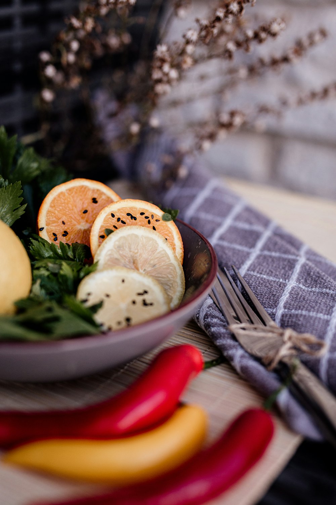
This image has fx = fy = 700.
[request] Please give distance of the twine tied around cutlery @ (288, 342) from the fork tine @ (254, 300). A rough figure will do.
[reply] 5cm
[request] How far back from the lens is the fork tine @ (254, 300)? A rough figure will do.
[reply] 47cm
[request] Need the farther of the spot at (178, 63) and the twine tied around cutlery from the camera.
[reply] the spot at (178, 63)
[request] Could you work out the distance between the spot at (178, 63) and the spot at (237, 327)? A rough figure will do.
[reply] 26cm
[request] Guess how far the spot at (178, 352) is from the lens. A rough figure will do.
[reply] 41cm
